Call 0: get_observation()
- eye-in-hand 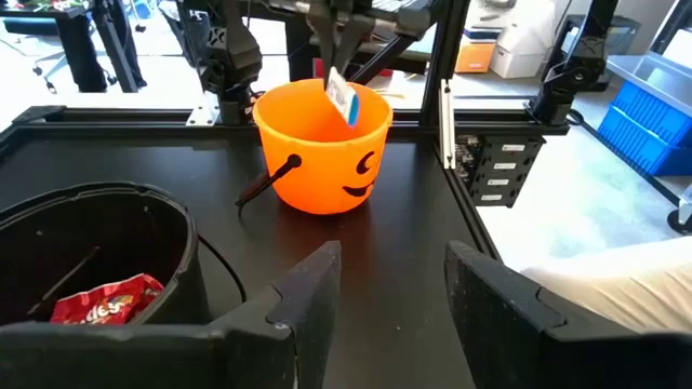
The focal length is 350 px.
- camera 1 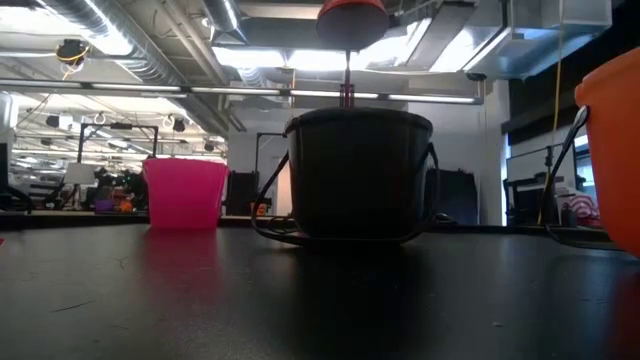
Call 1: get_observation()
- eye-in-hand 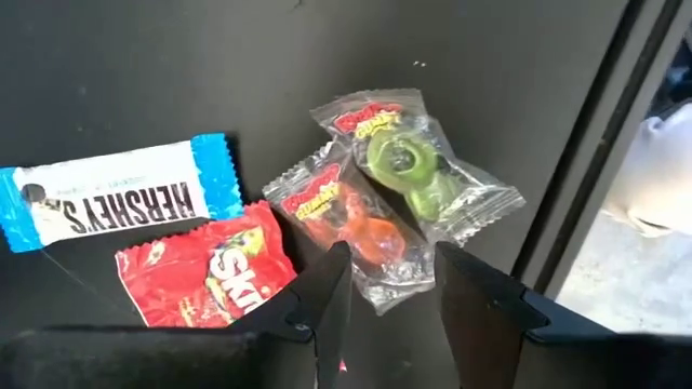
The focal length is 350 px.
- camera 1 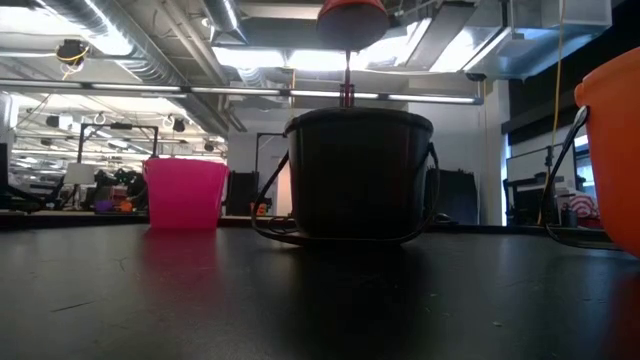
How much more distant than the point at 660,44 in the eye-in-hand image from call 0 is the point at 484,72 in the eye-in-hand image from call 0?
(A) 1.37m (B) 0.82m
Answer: (B)
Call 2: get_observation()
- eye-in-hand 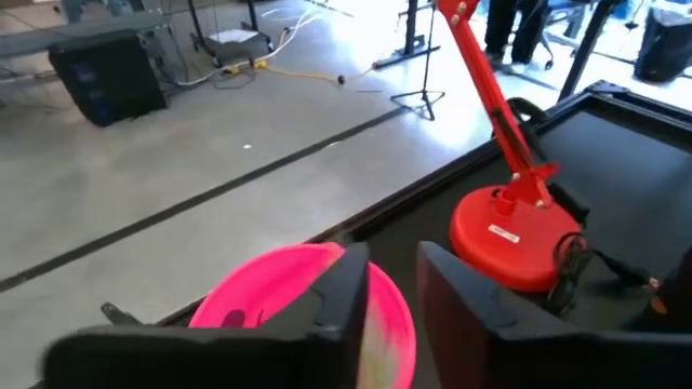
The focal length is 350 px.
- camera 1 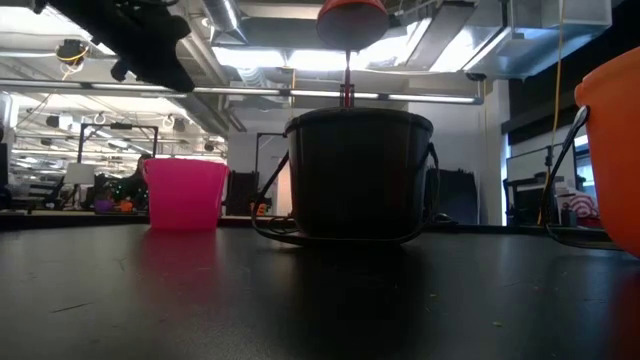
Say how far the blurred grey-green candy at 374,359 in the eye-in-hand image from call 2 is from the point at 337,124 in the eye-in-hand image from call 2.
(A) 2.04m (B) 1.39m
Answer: (A)
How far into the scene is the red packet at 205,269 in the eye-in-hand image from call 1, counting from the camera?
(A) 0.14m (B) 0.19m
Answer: (A)
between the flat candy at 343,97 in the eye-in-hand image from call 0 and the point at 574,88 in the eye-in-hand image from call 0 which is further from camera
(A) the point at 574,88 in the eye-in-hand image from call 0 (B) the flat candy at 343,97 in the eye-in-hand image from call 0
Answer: (A)
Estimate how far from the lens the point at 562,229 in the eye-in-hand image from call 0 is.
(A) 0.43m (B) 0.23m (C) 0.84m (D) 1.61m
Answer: (D)
